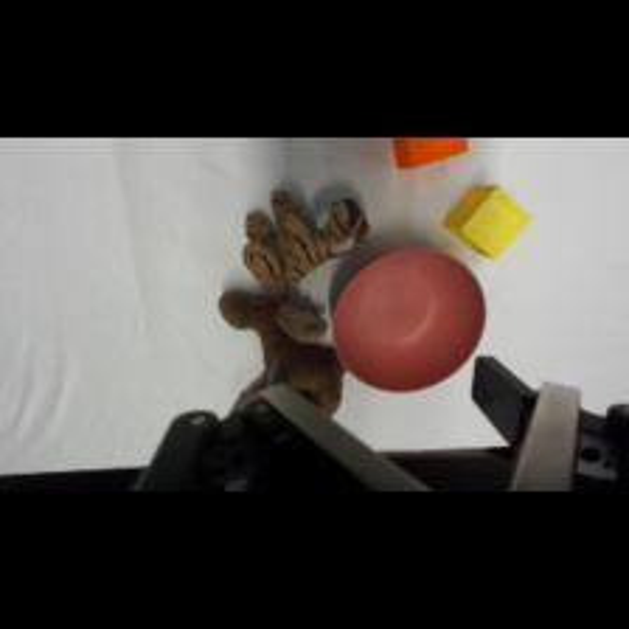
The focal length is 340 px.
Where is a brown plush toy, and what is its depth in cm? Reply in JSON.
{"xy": [282, 254], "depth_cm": 35.4}
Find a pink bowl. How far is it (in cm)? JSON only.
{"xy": [408, 318], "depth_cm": 44.1}
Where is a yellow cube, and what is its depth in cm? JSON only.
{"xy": [487, 220], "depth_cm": 36.0}
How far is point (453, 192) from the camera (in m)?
0.40
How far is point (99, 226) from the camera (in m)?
0.39
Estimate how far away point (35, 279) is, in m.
0.41
